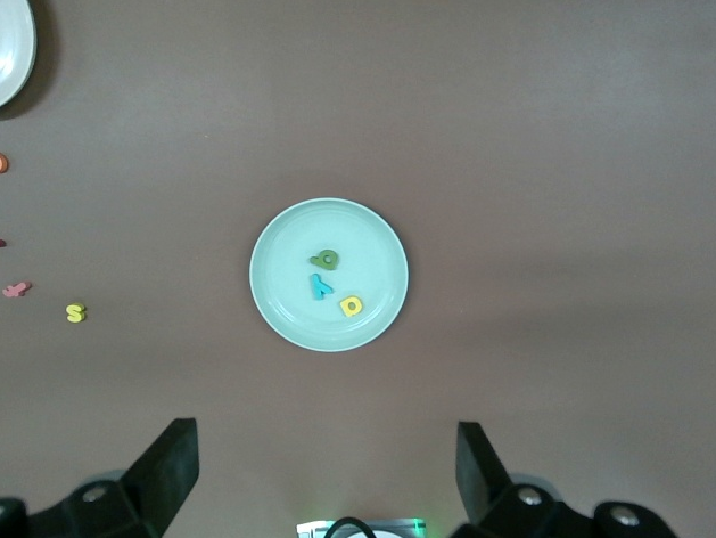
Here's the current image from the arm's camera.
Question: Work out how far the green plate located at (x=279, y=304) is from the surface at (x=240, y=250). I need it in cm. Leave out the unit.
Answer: 9

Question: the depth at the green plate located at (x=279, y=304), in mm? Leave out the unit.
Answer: 580

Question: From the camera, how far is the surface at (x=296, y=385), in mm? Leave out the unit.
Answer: 615

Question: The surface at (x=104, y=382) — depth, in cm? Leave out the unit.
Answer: 62

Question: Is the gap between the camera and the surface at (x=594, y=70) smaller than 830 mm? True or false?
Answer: True.

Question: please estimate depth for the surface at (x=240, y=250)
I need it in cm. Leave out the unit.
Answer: 57

